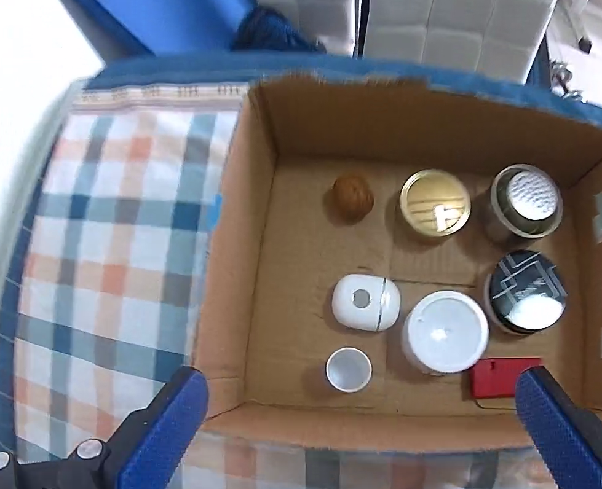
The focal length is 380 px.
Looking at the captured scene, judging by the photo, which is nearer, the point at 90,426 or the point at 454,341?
the point at 454,341

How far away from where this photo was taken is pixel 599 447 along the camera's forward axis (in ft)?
0.187

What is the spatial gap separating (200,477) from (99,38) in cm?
68.9

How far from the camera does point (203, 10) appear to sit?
65.2 centimetres

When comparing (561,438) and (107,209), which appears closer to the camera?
(561,438)

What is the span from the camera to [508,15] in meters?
0.586

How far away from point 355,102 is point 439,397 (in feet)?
0.850

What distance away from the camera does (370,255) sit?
0.336m

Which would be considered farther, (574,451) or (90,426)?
(90,426)

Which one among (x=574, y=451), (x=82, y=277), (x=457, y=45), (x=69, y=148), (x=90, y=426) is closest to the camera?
(x=574, y=451)

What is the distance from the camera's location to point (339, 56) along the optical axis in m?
0.417

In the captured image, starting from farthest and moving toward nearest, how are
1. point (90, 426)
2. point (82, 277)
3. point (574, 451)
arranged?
1. point (82, 277)
2. point (90, 426)
3. point (574, 451)

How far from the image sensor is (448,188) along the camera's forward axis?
32.2 centimetres

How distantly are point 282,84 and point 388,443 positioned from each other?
0.266 meters

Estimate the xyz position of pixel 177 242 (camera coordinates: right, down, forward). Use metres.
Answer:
(-0.123, -0.002, 0.362)

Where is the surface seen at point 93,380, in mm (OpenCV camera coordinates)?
(-217, 134, 328)

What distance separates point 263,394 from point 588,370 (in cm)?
30.7

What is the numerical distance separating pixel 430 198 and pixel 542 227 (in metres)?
0.105

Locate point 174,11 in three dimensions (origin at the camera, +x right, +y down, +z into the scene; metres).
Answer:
(-0.257, -0.438, 0.594)

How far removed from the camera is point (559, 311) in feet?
0.886

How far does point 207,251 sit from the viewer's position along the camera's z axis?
0.235 m

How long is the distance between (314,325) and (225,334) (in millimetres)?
89

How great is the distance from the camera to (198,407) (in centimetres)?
11.0
